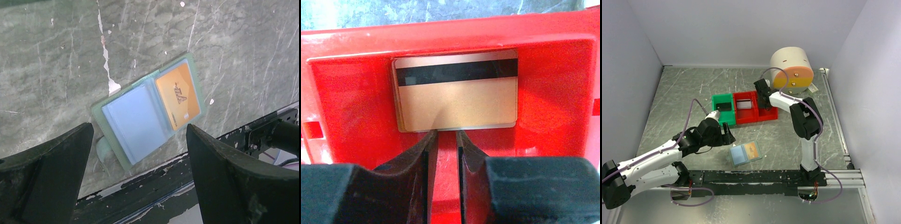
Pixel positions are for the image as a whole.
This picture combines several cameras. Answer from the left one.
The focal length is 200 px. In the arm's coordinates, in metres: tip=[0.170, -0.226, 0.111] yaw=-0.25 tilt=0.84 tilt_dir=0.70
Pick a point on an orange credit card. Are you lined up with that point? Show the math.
Orange credit card: at (179, 95)
Going straight down, the gripper lands at: (102, 104)
Offset right in the picture ≈ 0.110 m
Offset up in the picture ≈ 0.001 m
Picture right, in the arm's axes = (cos(yaw), sin(yaw)) = (cos(-0.25), sin(-0.25)) = (0.969, -0.247)
Picture up, in the arm's axes = (-sin(yaw), cos(yaw)) = (0.247, 0.969)
Move = offset right · picture right + offset up · picture up = 0.110 · (0.969, -0.247) + 0.001 · (0.247, 0.969) = (0.107, -0.026) m
New position = tip + move = (0.170, -0.226) + (0.107, -0.026) = (0.277, -0.252) m
Length of the move = √(0.107² + (-0.026)²) = 0.110 m
Lined up (within 0.02 m)? 0.110 ≥ 0.02, so no
